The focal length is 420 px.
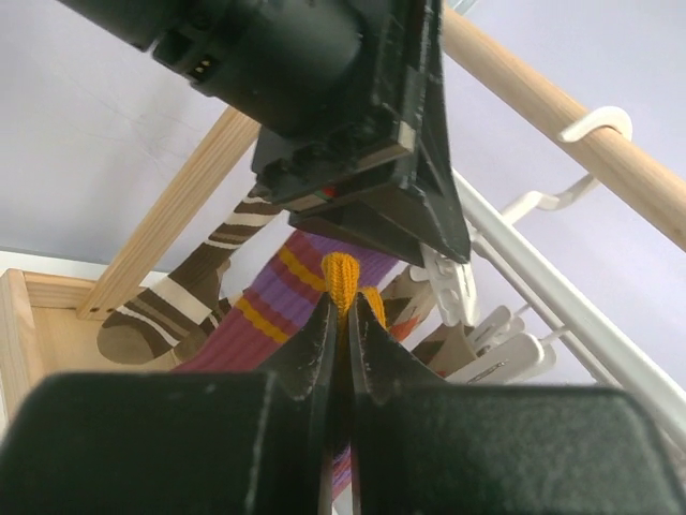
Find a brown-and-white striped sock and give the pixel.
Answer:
(173, 312)

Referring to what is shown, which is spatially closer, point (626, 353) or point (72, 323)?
point (626, 353)

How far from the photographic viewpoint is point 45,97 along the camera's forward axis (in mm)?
479

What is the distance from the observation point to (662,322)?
525 millimetres

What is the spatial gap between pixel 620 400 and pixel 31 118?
0.626 meters

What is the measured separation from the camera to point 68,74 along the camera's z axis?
47.6 centimetres

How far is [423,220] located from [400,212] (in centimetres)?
1.1

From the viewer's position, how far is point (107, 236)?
674 mm

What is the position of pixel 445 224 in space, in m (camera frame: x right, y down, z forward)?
(0.046, -0.017, 0.190)

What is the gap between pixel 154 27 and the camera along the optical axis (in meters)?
0.127

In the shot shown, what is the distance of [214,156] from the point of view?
48.6 centimetres

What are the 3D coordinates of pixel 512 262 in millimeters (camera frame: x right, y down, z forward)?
(85, 0, 210)

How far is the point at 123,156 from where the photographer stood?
589mm

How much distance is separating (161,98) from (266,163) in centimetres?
47.7

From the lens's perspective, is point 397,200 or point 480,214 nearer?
point 397,200

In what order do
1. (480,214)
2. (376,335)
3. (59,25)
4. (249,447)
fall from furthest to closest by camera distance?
(59,25) → (480,214) → (376,335) → (249,447)

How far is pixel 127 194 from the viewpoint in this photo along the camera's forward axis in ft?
2.095

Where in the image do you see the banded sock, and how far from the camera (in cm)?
(341, 275), 13.3 cm

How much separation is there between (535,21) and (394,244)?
0.642 meters
